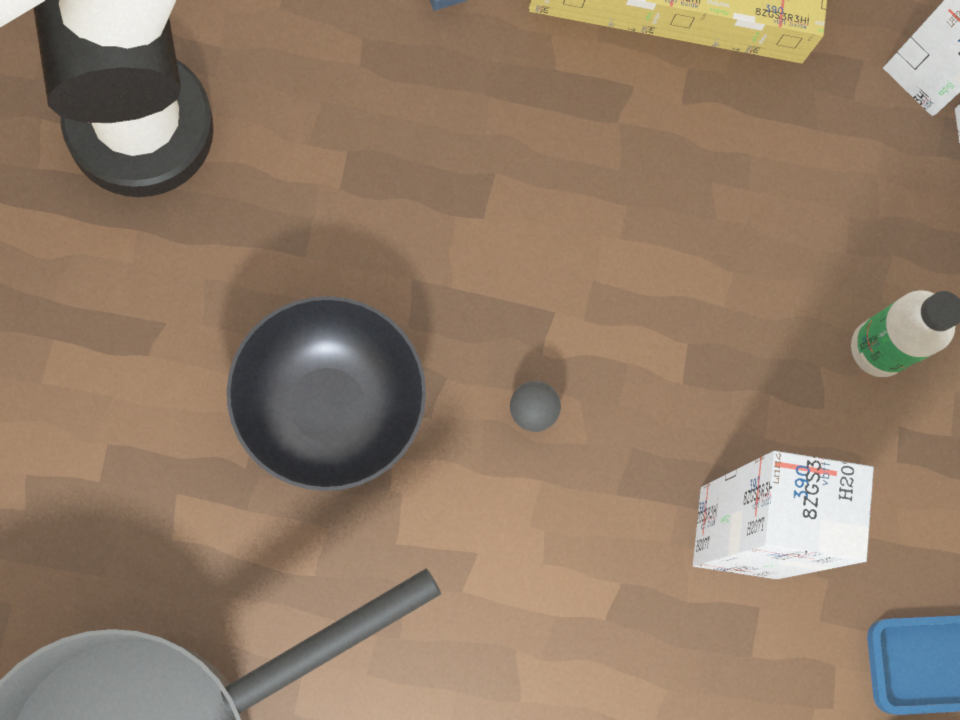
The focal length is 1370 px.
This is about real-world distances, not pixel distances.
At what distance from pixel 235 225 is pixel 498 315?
9.40 inches

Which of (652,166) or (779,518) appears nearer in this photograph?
(779,518)

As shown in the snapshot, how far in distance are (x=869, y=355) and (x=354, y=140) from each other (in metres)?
0.484

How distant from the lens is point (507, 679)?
3.652ft

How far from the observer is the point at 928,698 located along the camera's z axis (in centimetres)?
114.1

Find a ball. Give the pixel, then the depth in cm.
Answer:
(535, 406), 112.2 cm

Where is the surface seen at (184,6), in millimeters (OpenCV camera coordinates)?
(-262, -314, 1213)

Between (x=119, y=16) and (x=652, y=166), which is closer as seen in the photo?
(x=119, y=16)

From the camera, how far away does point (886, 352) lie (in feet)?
3.756

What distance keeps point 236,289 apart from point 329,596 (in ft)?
0.888

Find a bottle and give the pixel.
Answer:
[906,332]

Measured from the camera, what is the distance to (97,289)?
115.0 cm

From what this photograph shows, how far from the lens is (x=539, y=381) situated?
114.0 cm

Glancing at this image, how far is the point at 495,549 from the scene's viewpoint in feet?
3.725

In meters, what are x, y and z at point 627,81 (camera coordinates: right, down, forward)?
(0.134, -0.253, 1.240)

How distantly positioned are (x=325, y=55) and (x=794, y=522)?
1.922 feet

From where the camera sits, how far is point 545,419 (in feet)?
3.695

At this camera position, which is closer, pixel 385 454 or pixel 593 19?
pixel 385 454

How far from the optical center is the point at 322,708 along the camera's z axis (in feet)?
3.588
